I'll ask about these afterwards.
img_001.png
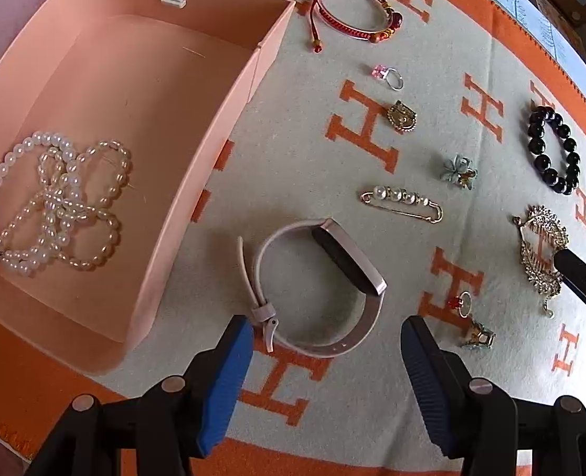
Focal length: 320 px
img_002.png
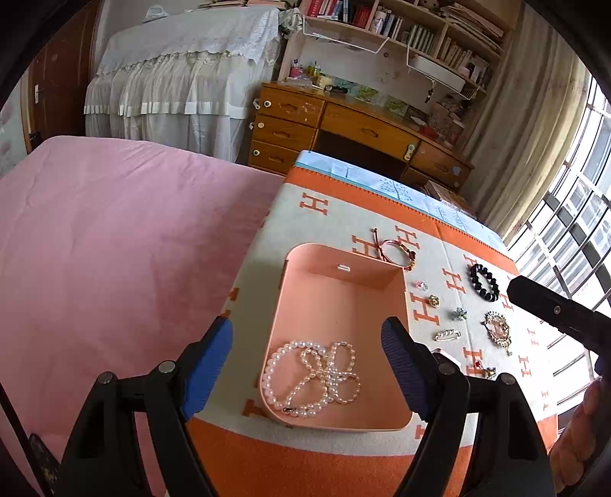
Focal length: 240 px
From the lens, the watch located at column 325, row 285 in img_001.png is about sixteen centimetres away.
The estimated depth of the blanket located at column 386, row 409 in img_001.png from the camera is sixteen centimetres.
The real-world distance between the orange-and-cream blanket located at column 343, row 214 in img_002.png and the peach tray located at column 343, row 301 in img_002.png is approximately seventeen centimetres.
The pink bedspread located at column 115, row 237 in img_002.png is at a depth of thirty-eight centimetres.
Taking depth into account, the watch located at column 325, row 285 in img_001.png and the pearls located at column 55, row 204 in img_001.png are fifteen centimetres apart.
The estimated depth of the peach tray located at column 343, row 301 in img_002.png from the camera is twenty-six centimetres.
